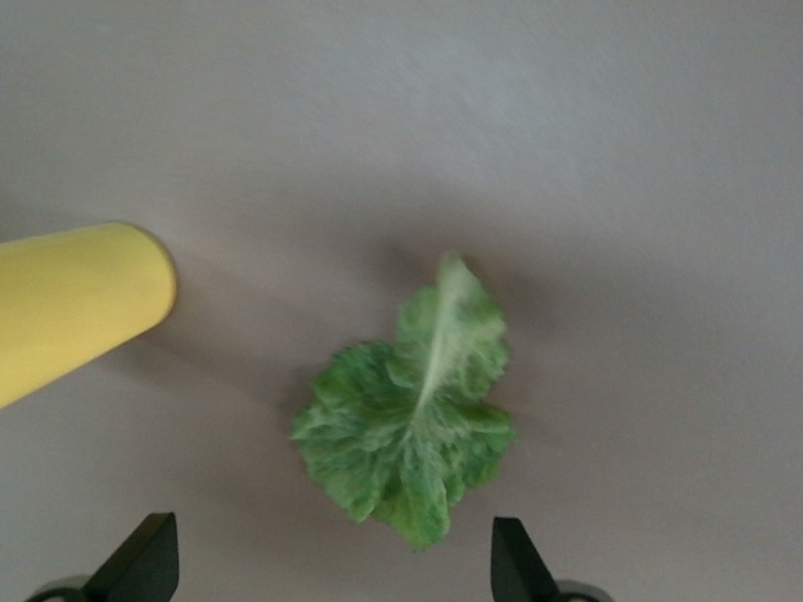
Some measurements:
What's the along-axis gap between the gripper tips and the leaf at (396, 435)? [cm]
That'd be 13.2 cm.
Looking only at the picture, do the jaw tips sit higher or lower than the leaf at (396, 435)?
In the picture, the jaw tips appear lower than the leaf at (396, 435).
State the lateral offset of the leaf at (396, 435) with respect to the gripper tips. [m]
I'd say 0.024 m to the right.
